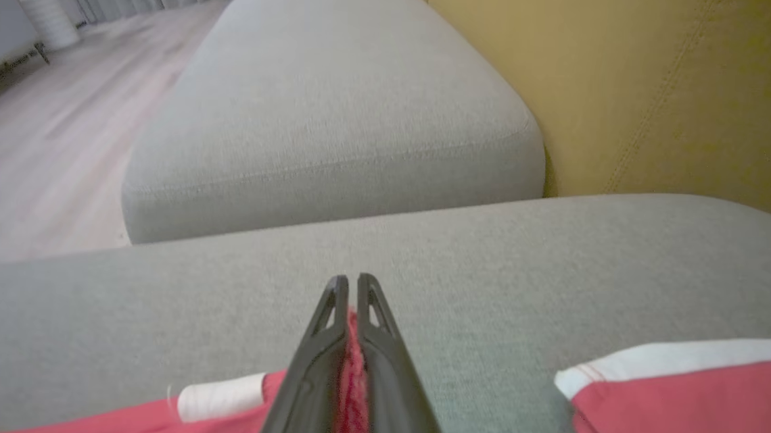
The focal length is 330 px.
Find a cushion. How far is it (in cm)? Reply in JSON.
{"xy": [339, 114], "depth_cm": 40.2}
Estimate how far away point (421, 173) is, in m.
0.383
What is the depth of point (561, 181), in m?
0.418
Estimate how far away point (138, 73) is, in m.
1.715
